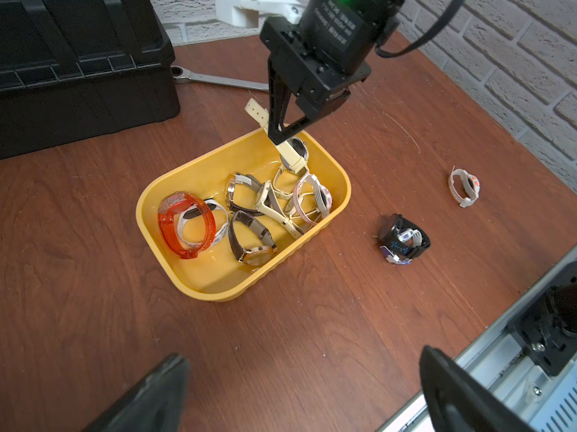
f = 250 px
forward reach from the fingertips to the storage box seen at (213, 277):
0.181 m
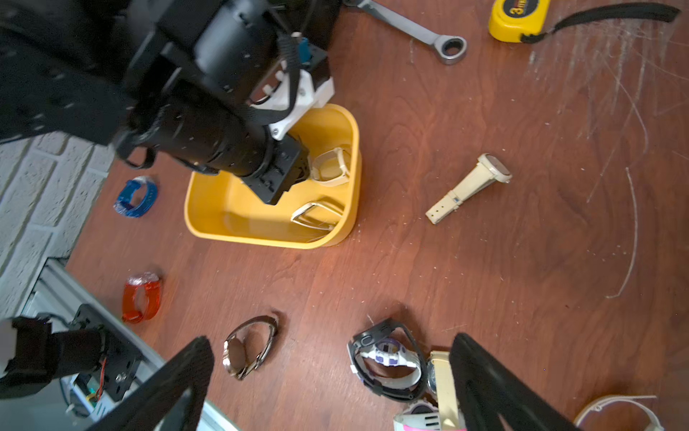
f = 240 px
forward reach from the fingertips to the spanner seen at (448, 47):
0.311 m
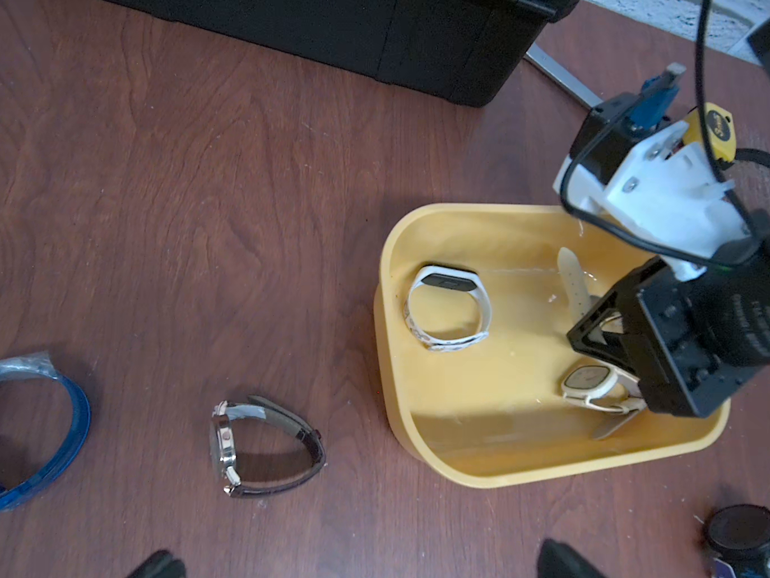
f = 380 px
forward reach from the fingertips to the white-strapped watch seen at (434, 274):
0.213 m
